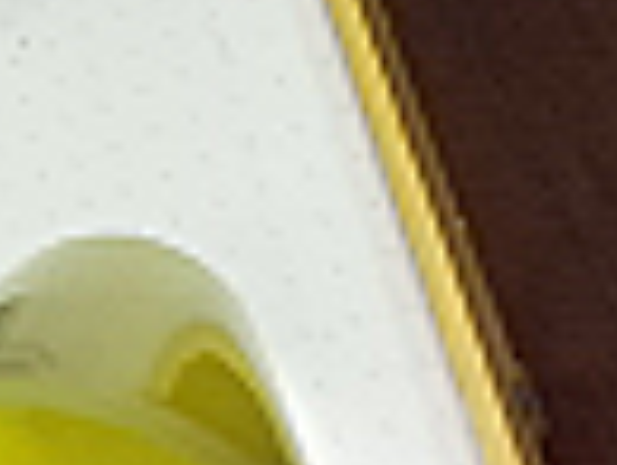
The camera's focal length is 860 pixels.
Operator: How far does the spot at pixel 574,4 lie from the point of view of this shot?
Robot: 115 cm.
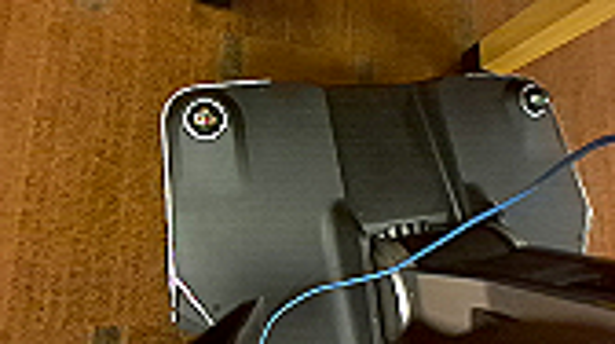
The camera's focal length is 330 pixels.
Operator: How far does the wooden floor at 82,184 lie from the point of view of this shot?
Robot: 65 cm.
